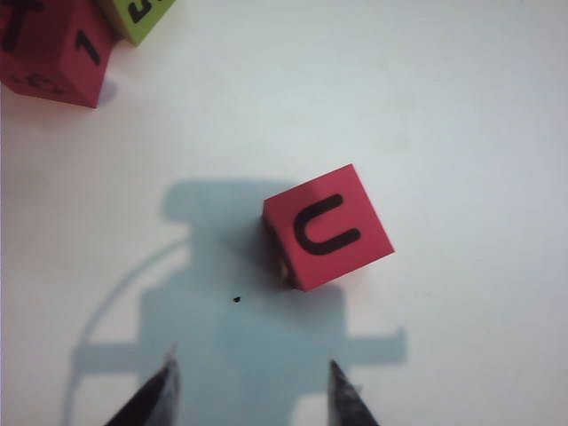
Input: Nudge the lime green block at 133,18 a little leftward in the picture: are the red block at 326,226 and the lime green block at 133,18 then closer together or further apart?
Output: Further apart
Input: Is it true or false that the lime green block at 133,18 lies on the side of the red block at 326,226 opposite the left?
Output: False
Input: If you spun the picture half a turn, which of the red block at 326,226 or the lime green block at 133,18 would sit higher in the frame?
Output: The red block
